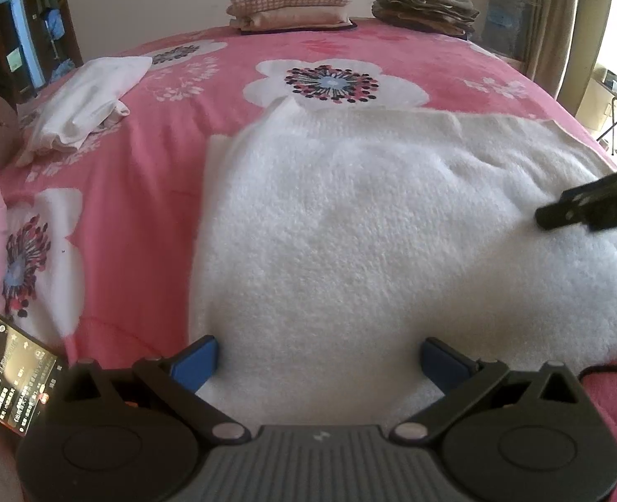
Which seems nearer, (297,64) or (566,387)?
(566,387)

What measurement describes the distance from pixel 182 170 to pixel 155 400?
0.230m

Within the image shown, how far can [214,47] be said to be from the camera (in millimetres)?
551

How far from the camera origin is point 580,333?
12.7cm

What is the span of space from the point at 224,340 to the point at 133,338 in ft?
0.243

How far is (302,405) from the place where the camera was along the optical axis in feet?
0.418

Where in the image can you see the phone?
(15, 375)

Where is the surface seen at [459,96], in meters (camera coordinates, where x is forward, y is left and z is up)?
(0.372, -0.216, 0.229)

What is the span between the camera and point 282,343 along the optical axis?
0.140 m

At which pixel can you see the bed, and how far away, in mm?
[160, 158], 273 mm

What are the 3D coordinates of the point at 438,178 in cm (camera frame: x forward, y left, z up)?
(20.5, -9.2, 5.3)

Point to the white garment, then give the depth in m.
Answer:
(359,242), 0.171 m

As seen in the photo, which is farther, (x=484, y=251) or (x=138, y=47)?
(x=138, y=47)

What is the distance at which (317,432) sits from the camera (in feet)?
0.195

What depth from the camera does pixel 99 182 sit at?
0.261m

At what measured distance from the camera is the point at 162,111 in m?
0.343

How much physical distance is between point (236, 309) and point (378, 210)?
10.2cm

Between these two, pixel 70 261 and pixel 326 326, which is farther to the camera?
pixel 70 261

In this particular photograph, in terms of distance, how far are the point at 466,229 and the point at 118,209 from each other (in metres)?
0.273

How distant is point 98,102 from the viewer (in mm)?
323
